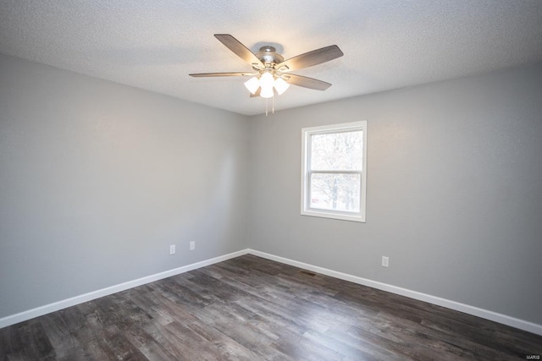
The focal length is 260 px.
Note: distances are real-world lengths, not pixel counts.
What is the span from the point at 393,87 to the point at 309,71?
116cm

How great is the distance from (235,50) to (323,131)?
7.60 ft

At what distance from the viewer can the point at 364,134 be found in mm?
3379

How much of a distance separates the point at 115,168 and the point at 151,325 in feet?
5.87

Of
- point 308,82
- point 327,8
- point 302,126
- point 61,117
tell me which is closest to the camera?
point 327,8

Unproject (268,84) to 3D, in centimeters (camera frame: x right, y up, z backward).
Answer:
(-2, 76, -205)

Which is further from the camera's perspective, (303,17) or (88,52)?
(88,52)

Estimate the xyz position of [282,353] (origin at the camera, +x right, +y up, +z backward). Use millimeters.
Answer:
(91, -1377, -2049)

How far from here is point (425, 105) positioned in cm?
294

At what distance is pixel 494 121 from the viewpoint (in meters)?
2.56

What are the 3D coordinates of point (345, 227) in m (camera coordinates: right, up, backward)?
(1.02, -0.65, -3.55)

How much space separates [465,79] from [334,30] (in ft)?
5.83

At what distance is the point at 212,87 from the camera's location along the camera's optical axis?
3.14 m

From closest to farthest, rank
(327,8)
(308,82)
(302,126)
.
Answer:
1. (327,8)
2. (308,82)
3. (302,126)

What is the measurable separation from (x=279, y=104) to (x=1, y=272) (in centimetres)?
360

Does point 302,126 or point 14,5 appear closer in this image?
point 14,5

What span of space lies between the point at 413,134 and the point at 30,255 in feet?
13.9

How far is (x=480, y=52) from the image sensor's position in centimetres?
217

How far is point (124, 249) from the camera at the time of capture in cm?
315

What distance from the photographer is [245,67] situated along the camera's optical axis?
2521 millimetres

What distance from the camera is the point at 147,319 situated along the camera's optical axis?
2494mm

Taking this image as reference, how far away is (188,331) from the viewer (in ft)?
7.62

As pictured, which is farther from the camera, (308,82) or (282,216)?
(282,216)
